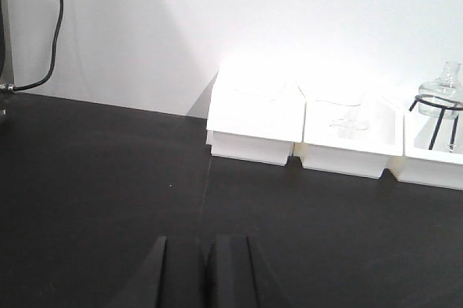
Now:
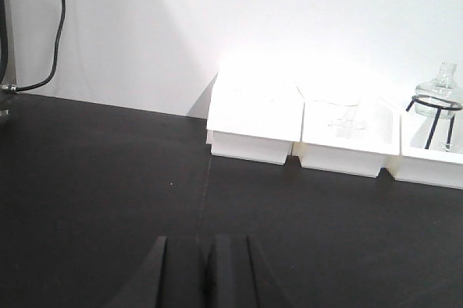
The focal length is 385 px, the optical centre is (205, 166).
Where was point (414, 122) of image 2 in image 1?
[417, 122]
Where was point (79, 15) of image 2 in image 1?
[77, 13]
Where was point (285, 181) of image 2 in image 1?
[286, 182]
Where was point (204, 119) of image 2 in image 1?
[205, 119]
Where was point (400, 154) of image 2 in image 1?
[404, 155]
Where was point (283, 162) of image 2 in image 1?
[284, 163]
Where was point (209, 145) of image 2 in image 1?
[209, 146]
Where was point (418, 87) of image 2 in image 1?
[421, 87]
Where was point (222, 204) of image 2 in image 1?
[222, 206]
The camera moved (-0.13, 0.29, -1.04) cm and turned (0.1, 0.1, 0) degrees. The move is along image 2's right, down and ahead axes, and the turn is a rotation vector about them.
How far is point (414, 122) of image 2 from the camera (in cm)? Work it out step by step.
Match in image 1: (417, 122)
Lens distortion: small
Corrected for the turn = (417, 122) rotated by (-0.1, -0.1, 0) degrees = (416, 123)
Disparity in x = 416 − 414 = 2 px, too small to triangulate
Depth ≈ 69.8 cm
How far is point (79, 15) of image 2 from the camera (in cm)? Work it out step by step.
Match in image 1: (77, 13)
Lens distortion: small
Corrected for the turn = (77, 13) rotated by (-0.1, -0.1, 0) degrees = (76, 14)
Disparity in x = 76 − 79 = -3 px, too small to triangulate
Depth ≈ 79.9 cm
